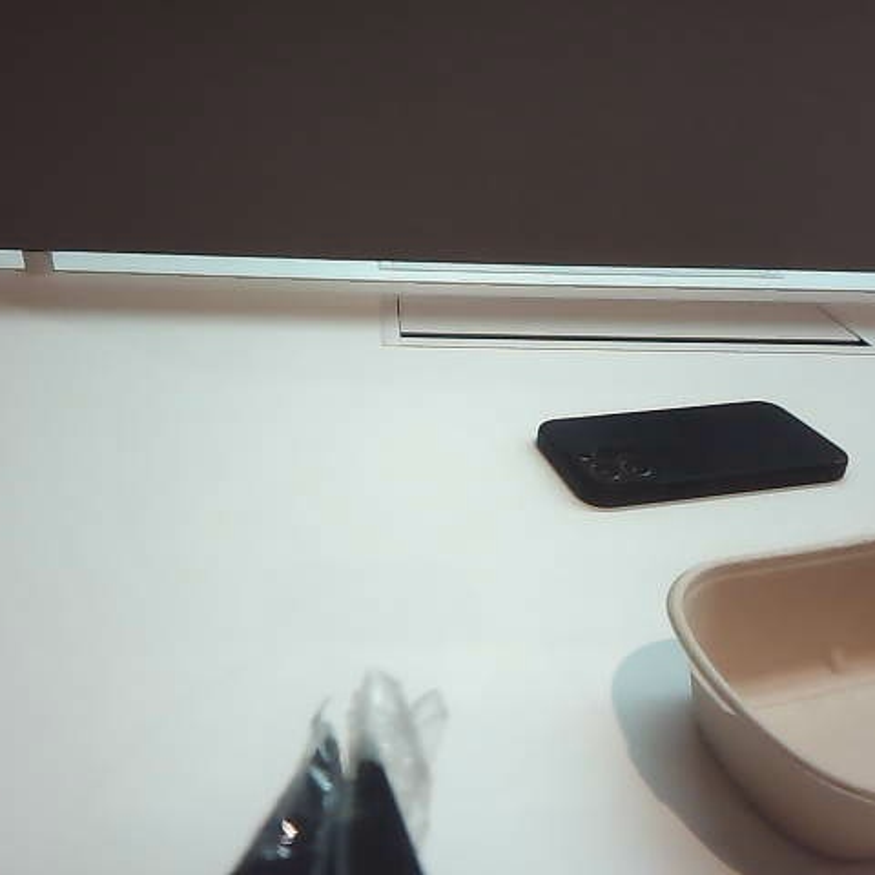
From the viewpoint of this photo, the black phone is 470 millimetres away.
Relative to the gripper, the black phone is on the right.
